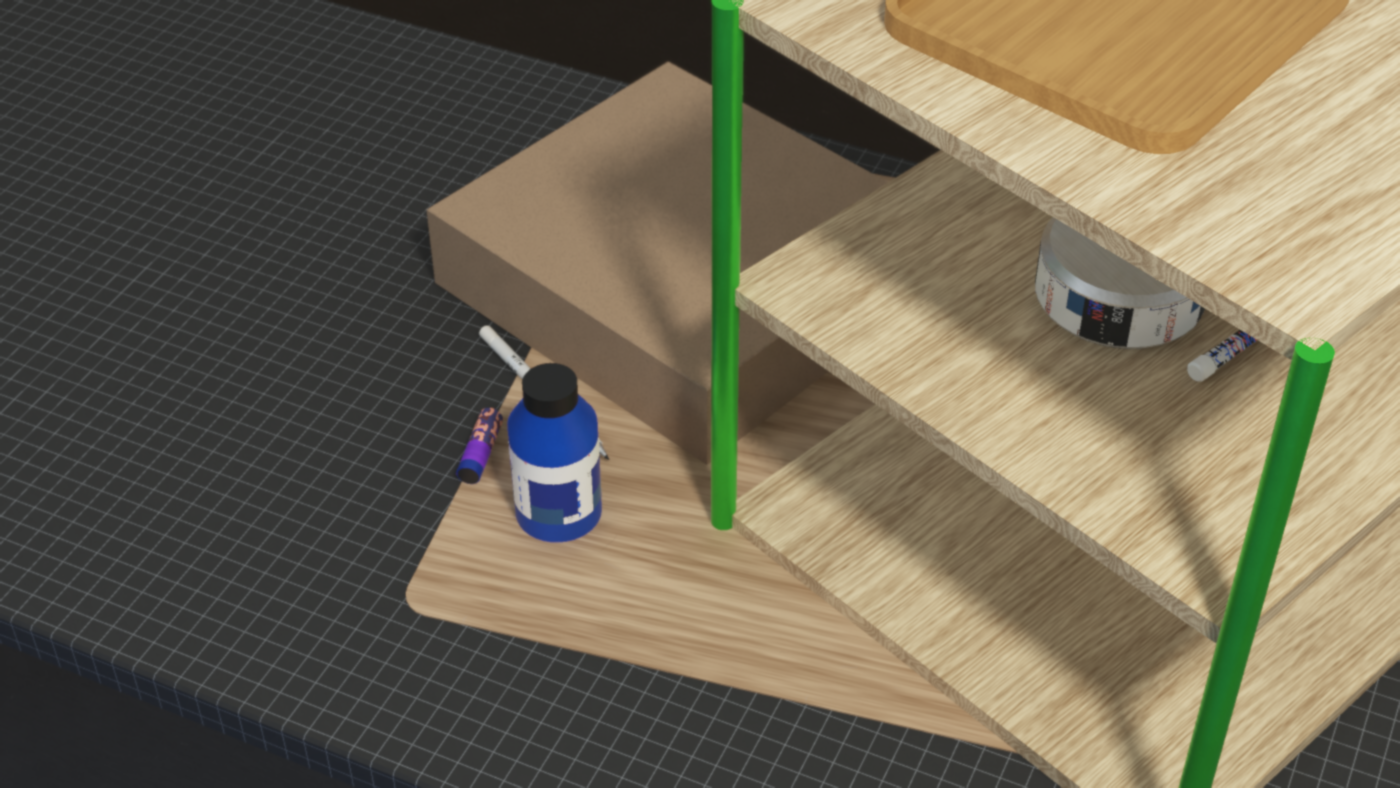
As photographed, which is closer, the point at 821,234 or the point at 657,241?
the point at 821,234

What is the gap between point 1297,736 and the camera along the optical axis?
106.6 centimetres

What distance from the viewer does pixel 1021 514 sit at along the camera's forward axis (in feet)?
3.863

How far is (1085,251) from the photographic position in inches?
40.45

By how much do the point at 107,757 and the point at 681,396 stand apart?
1.238m

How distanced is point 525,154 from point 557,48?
6.049ft

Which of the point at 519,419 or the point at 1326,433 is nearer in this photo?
the point at 1326,433

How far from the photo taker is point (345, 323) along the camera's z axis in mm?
1312

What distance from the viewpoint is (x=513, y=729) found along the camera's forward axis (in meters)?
1.085

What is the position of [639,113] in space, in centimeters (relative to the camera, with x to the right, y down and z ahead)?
(-3.9, -18.3, 136.5)

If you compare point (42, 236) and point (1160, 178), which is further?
point (42, 236)

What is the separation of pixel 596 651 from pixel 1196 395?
34.4 centimetres

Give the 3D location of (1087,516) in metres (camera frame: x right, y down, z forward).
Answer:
(0.175, 0.055, 0.948)

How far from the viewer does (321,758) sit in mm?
1088

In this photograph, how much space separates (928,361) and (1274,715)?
263 mm

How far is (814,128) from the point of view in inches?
117.88

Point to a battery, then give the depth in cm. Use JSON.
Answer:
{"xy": [479, 446], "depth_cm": 121.2}

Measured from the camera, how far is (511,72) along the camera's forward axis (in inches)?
59.27

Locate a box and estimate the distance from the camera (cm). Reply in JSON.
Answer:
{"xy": [638, 250], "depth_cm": 126.6}
